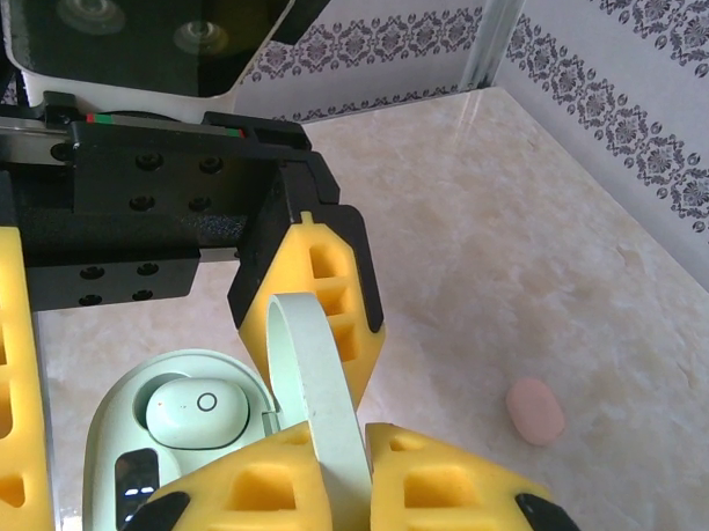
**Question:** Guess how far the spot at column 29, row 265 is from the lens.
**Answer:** Around 4.7 inches

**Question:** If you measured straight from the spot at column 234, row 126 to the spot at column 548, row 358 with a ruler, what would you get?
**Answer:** Around 17.0 inches

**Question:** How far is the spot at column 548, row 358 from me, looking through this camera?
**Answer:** Around 18.5 inches

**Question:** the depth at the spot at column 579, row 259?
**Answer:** Around 21.9 inches

